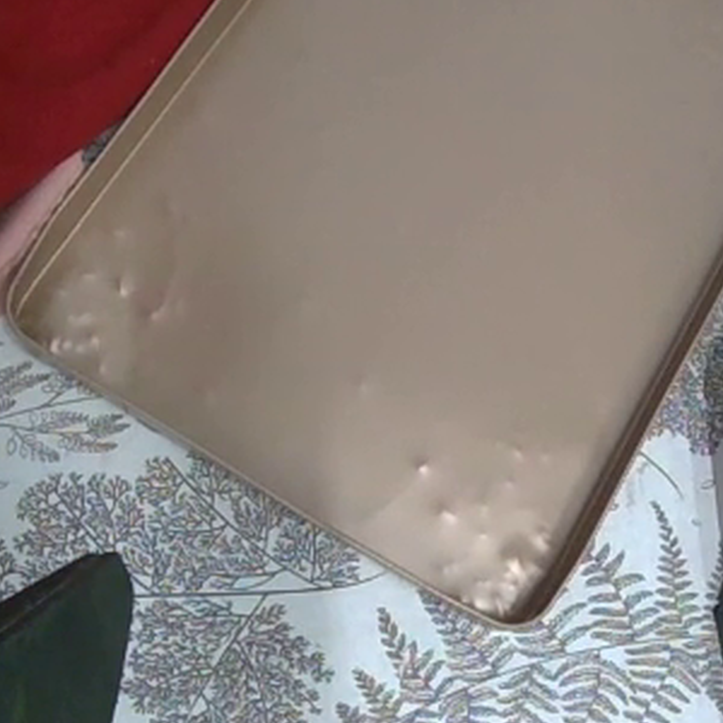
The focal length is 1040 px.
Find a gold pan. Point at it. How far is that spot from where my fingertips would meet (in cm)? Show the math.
Where the fingertips would meet: at (429, 581), depth ≈ 14.9 cm
Gold pan: at (454, 222), depth ≈ 37.2 cm
Ahead = object depth − fingertip depth = 37.2 − 14.9 = 22.3 cm
Right of the fingertips ≈ 0.6 cm
Down from the fingertips ≈ -10.0 cm
Straight-line distance = √(ahead² + right² + down²) = √(22.3² + 0.6² + (-10.0)²) = 24.4 cm
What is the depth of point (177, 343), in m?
0.344
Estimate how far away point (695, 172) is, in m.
0.394
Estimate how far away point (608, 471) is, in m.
0.362
